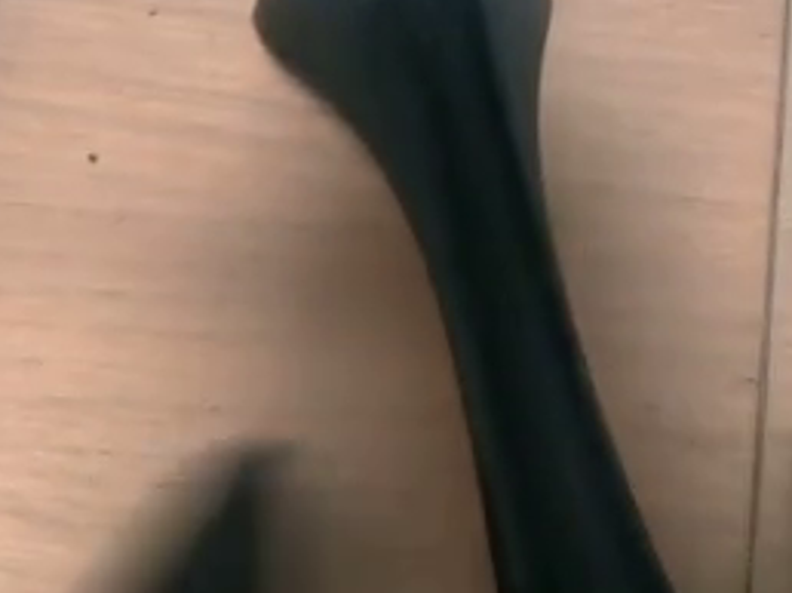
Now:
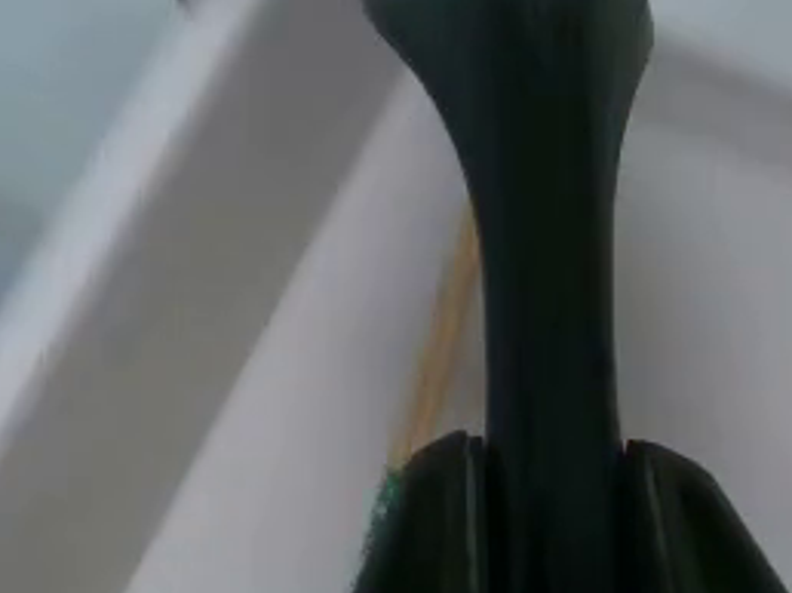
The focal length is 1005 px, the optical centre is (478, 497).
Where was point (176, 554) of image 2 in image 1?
out of view
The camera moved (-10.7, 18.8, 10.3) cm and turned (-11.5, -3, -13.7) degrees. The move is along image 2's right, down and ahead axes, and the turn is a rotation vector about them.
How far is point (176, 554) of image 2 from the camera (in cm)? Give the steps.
Same point in image 1: out of view, so can't triangulate
Depth by eye ~ 40.0 cm
